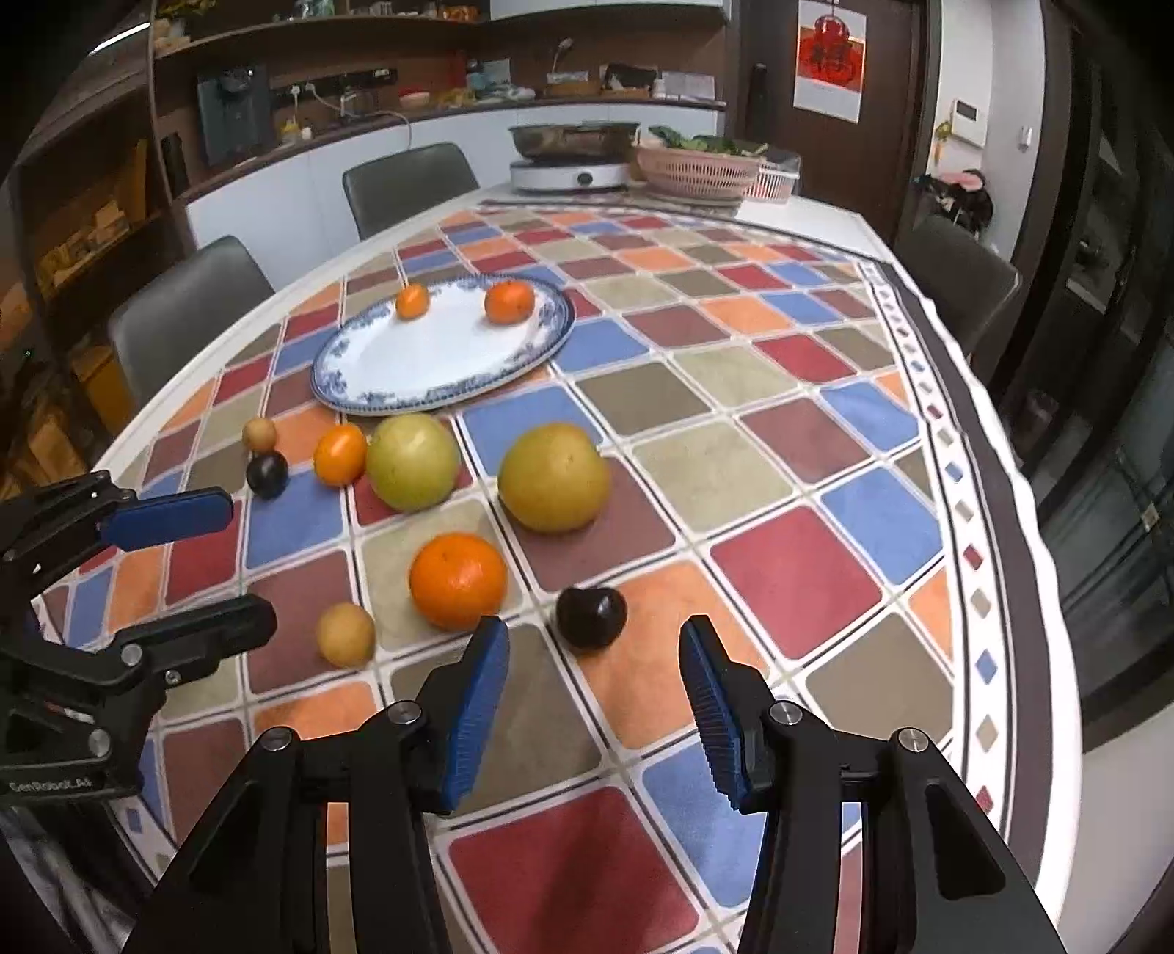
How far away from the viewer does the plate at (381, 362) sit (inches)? about 12.4in
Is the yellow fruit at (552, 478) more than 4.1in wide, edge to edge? no
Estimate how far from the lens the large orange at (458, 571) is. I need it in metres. about 0.163m
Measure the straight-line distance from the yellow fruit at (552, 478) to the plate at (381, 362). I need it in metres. about 0.225m
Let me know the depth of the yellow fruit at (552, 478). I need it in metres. about 0.183m
